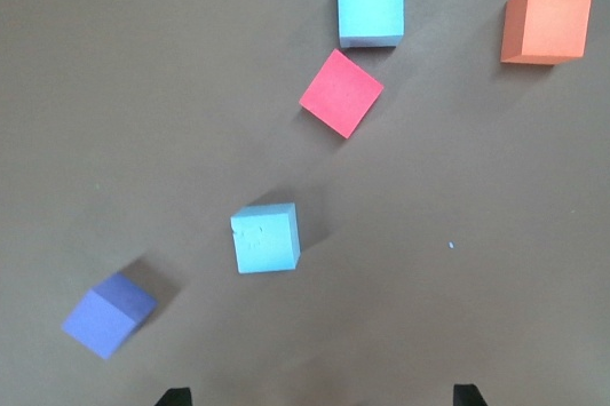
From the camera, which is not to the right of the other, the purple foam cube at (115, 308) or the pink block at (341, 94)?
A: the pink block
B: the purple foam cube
B
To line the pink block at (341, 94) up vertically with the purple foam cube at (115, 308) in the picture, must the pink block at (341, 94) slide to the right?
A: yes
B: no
B
